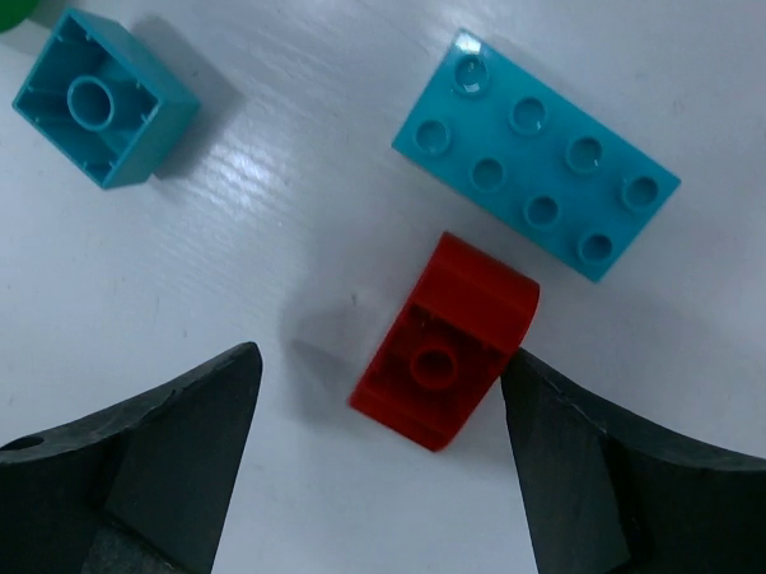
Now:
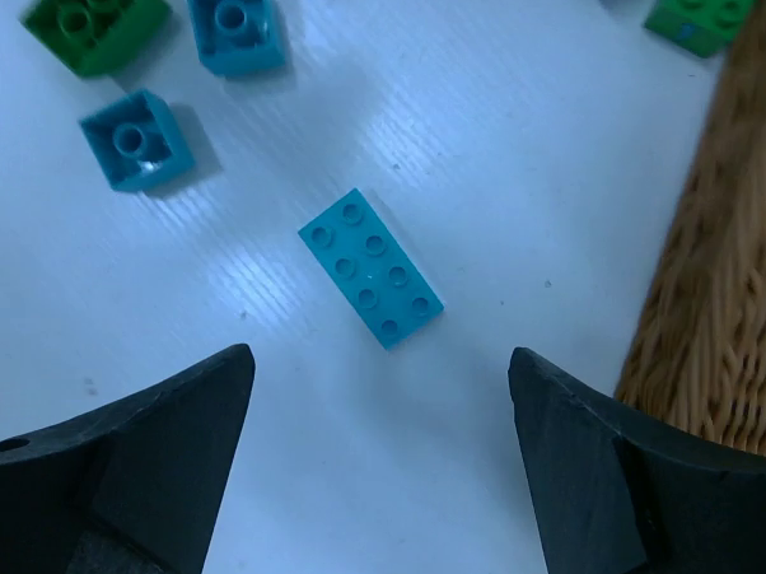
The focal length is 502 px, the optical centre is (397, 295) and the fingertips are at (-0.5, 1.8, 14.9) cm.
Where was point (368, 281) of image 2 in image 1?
[537, 183]
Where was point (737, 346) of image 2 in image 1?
out of view
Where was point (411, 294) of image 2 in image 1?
[620, 179]
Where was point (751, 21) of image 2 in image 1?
out of view
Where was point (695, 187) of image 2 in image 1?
out of view
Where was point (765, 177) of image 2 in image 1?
out of view
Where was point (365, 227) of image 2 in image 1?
[502, 90]
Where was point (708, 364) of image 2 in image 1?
out of view
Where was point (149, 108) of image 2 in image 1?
[93, 39]
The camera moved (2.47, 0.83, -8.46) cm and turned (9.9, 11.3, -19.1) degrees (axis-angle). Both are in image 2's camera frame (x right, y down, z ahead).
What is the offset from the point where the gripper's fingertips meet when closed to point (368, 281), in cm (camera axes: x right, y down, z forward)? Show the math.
In image 1: (537, 183)
Lens distortion: small
Corrected for the turn = (537, 183) rotated by (-9.9, -11.3, 19.1) degrees = (448, 306)
Disparity in x = 448 - 368 = 80 px
Pixels from centre = 448 - 397 = 51 px
Depth = (focal length * move right - pixels from centre * move ahead) / disparity = (502 * 2.47 - 51 * (-8.46)) / 80 = (1239.94 - (-431.46)) / 80 = 1671.4 / 80 = 20.9 cm
Right of the camera = (x - centre x) * depth / focal length = (368 - 397) * 20.9 / 502 = -1.2 cm
Down from the camera = (y - centre y) * depth / focal length = (281 - 295) * 20.9 / 502 = -0.6 cm
From the fingertips = (right, down, depth) - fingertips = (-1.2, -0.6, 20.9) - (-0.5, 1.8, 14.9) = (-0.7, -2.4, 6.0) cm
Between the fingers? no
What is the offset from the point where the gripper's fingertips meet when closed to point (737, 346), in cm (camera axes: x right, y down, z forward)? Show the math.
In image 1: out of view, so can't triangulate
Estimated depth: about 17.0 cm
Right of the camera: about 11.7 cm
Down from the camera: about 1.8 cm
From the fingertips = (right, down, depth) - fingertips = (11.7, 1.8, 17.0) - (-0.5, 1.8, 14.9) = (12.2, 0.0, 2.1) cm
Between the fingers? no
